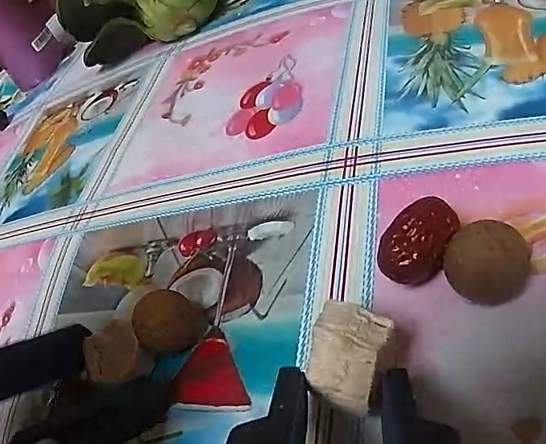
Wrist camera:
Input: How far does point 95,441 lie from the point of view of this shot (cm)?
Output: 11.8
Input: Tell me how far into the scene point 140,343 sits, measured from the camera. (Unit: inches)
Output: 6.2
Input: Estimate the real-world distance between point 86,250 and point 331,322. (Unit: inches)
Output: 5.7
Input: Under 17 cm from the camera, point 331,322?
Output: yes
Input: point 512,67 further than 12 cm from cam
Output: yes
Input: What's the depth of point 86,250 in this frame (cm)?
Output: 22.4
